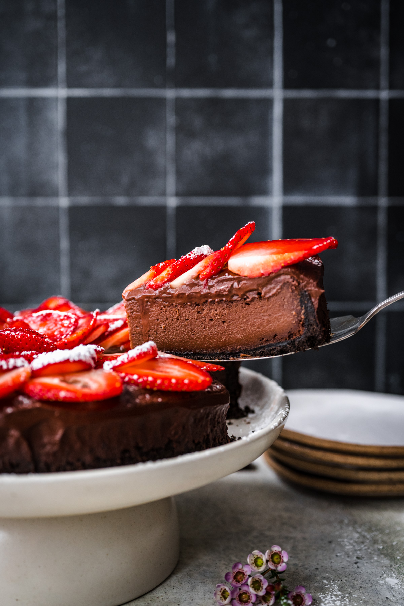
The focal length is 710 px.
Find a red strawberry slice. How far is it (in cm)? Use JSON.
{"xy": [275, 254], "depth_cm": 32.6}
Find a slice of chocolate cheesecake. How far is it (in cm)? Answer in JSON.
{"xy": [233, 312], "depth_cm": 34.7}
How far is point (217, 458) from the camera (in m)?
0.256
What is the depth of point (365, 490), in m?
0.341
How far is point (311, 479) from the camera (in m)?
0.353
